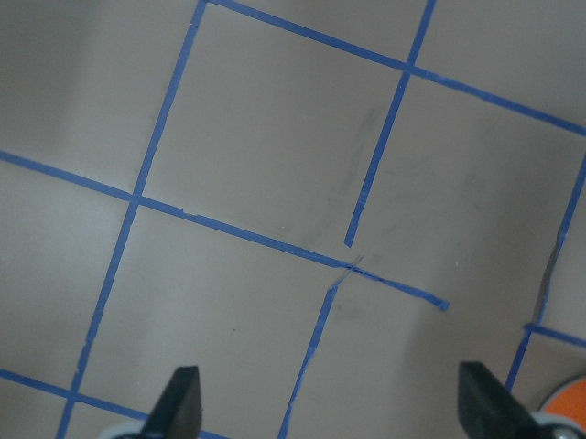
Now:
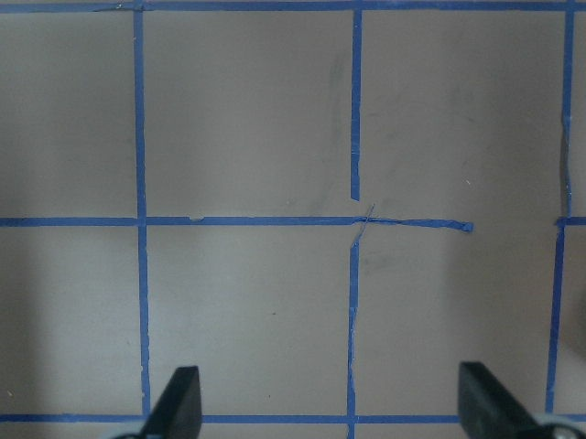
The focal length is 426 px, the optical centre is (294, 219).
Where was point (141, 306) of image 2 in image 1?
[105, 281]
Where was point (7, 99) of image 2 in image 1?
[45, 37]
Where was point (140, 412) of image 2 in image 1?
[68, 387]
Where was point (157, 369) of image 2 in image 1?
[100, 349]
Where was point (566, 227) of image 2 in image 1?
[532, 333]
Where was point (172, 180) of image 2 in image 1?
[179, 169]
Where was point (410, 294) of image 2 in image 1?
[370, 351]
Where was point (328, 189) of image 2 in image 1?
[325, 227]
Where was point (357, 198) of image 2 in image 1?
[349, 245]
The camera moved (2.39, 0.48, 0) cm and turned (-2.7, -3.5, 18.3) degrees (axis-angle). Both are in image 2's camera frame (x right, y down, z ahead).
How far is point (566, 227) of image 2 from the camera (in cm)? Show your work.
Match in image 1: (532, 333)
Lens distortion: small
With the camera's turn undone = (532, 333) rotated by (2.7, 3.5, -18.3) degrees = (587, 229)
Parallax in x = 587 − 566 = 21 px
Pixels from centre = 587 − 294 = 293 px
Depth = (focal length × move right − pixels from centre × move ahead) ÷ parallax = (426 × 2.39 − 293 × 0) ÷ 21 = (1018.14 − 0) ÷ 21 = 1018.14 ÷ 21 = 48.5 cm
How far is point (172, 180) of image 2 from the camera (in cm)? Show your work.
Match in image 1: (179, 169)
Lens distortion: small
With the camera's turn undone = (179, 169) rotated by (2.7, 3.5, -18.3) degrees = (193, 184)
Parallax in x = 193 − 172 = 21 px
Pixels from centre = 193 − 294 = -101 px
Depth = (focal length × move right − pixels from centre × move ahead) ÷ parallax = (426 × 2.39 − (-101) × 0) ÷ 21 = (1018.14 − 0) ÷ 21 = 1018.14 ÷ 21 = 48.5 cm
